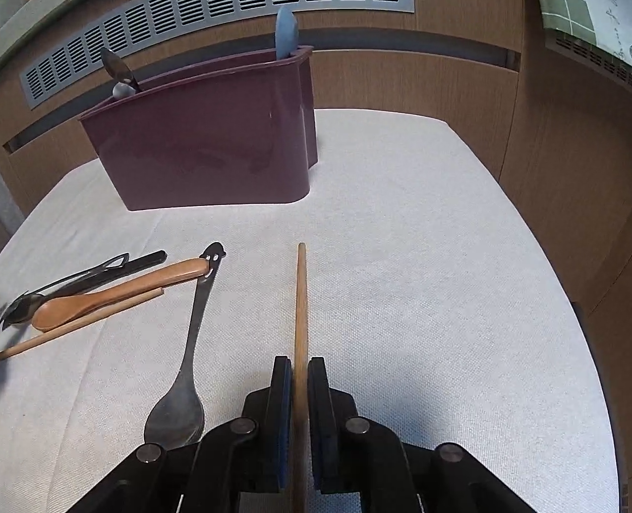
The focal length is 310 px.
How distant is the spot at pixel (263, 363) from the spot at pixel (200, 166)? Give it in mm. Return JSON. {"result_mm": 150}
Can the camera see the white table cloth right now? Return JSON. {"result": true}
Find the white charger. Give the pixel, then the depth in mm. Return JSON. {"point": null, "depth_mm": null}
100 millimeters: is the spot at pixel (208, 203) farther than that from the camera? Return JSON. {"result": true}
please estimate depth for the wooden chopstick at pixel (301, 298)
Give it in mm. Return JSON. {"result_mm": 158}
